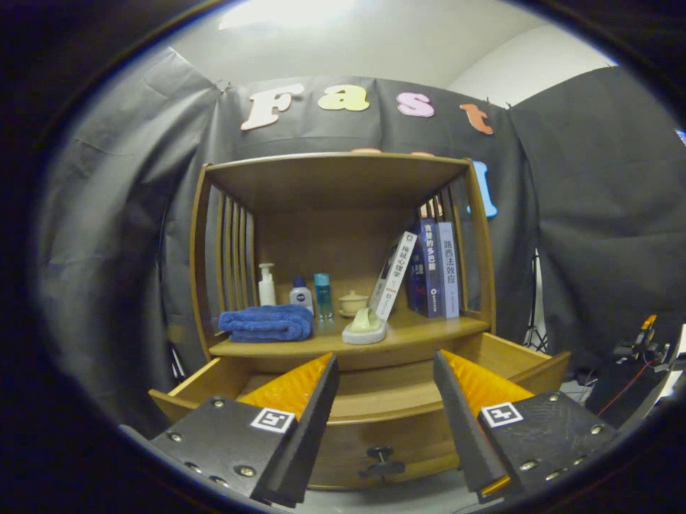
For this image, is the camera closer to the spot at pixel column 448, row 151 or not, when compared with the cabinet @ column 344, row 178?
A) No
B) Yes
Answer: A) No
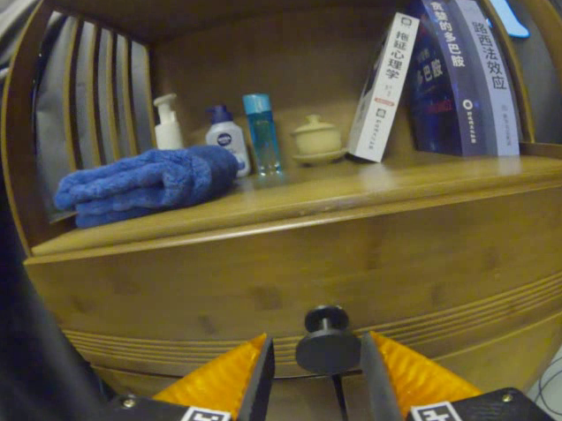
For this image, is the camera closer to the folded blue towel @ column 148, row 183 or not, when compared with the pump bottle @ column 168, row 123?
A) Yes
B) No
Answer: A) Yes
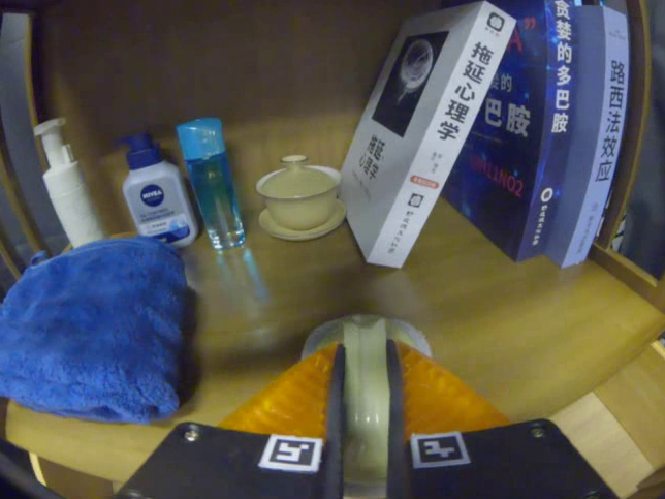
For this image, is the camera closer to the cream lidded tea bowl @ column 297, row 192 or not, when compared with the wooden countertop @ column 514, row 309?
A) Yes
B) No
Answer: B) No
